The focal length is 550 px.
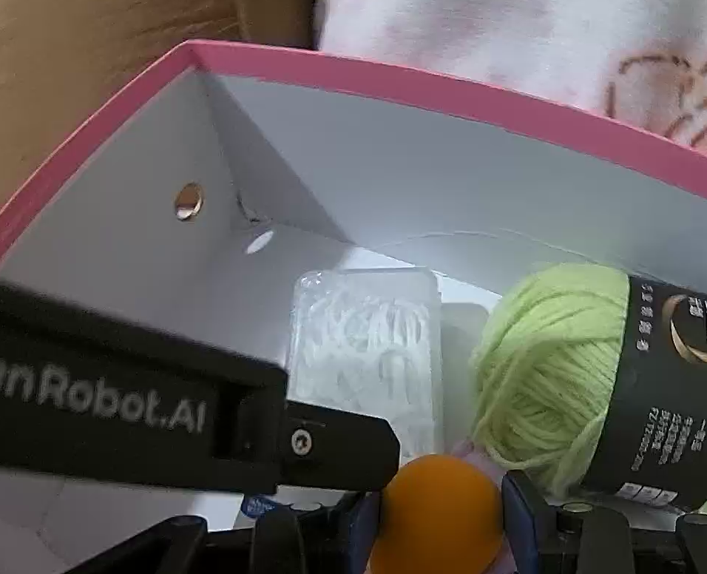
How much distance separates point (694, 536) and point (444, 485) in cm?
6.8

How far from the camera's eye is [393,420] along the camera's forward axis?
0.190 meters

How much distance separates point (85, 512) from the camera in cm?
21.0

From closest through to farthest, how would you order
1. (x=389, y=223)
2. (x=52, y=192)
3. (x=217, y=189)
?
(x=52, y=192)
(x=389, y=223)
(x=217, y=189)

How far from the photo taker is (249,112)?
0.230m

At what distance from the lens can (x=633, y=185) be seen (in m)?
0.160

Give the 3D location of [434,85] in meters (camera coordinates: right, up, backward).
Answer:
(0.025, 0.068, -0.175)

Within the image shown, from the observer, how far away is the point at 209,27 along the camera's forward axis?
0.236 metres

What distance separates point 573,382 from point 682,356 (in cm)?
3.4

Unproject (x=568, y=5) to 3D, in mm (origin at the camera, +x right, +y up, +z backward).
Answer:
(70, 102, -165)

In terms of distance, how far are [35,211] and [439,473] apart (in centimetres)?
16.7

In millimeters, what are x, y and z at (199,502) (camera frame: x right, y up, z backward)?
(-65, -85, -206)

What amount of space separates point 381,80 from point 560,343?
4.25 inches

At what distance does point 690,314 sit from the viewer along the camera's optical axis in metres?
0.146

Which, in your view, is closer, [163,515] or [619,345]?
[619,345]

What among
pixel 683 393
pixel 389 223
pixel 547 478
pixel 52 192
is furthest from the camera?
pixel 389 223

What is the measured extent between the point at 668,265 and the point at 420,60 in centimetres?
12.3

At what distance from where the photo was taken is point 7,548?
0.524ft

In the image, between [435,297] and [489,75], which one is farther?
[435,297]

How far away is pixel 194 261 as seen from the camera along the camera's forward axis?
0.272m

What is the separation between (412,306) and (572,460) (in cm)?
9.3

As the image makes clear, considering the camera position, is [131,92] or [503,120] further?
[131,92]

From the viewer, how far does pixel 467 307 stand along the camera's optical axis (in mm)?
240
